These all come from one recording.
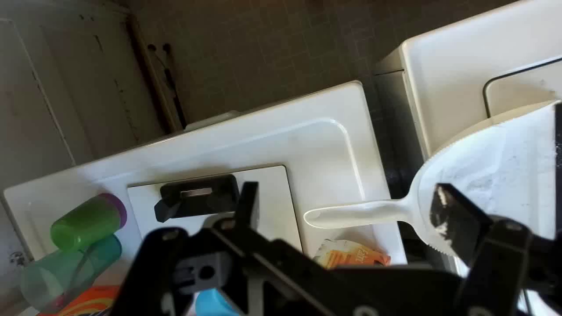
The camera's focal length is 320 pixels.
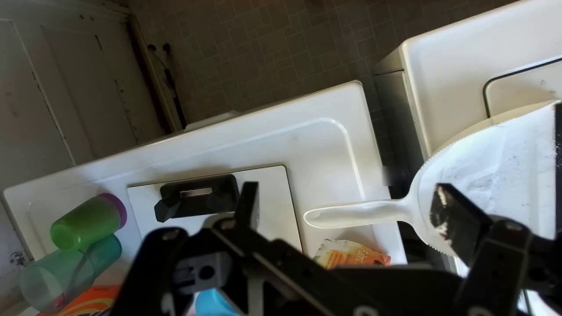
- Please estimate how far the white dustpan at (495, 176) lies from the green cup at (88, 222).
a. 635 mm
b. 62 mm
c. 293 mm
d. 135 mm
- a. 635 mm
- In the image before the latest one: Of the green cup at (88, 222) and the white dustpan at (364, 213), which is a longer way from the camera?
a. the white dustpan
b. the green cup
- b. the green cup
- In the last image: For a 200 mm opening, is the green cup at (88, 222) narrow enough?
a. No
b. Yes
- b. Yes
